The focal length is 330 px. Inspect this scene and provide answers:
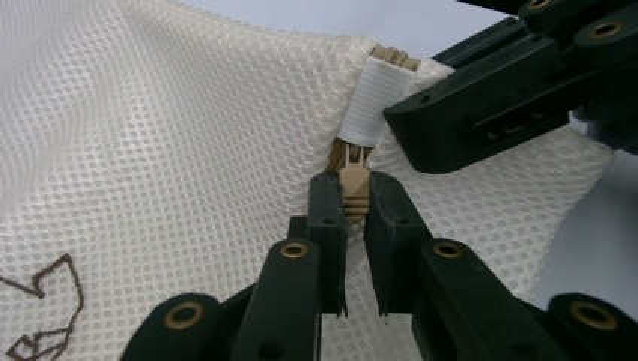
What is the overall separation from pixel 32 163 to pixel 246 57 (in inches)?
4.59

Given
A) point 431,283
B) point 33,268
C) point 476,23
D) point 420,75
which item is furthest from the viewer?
point 476,23

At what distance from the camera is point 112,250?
13.3 cm

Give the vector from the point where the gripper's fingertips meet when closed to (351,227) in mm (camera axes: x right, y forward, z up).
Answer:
(0, -12, -7)

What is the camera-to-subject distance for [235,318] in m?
0.062

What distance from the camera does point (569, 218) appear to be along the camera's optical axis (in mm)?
145

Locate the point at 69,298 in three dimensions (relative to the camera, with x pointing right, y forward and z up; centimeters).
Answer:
(-9.4, 12.3, -4.5)

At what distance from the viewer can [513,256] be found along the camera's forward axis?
101mm

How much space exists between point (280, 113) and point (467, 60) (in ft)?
0.218

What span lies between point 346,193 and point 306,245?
30mm

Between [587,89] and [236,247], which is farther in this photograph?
[236,247]

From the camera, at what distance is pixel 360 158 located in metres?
0.103

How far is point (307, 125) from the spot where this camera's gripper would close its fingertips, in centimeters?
3.1

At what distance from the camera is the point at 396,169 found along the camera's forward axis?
10.4 cm

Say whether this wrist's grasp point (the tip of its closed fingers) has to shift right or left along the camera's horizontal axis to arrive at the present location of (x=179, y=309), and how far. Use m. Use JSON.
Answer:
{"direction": "left", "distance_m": 0.034}

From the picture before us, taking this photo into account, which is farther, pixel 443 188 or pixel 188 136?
pixel 188 136

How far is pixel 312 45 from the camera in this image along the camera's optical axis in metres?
0.112

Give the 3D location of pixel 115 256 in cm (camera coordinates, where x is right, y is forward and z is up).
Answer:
(-8.3, 13.2, -3.1)

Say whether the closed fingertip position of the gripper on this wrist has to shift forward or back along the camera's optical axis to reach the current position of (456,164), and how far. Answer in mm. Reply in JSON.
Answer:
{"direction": "back", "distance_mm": 25}

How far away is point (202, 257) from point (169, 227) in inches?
0.83

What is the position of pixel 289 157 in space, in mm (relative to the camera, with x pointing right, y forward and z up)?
(-11, 118, 9)

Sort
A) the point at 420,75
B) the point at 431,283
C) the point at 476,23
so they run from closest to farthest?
the point at 431,283, the point at 420,75, the point at 476,23

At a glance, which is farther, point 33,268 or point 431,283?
point 33,268

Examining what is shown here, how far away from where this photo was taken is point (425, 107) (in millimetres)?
83

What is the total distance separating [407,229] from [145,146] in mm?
132

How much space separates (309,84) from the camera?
115 mm

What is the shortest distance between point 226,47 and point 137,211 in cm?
8.0
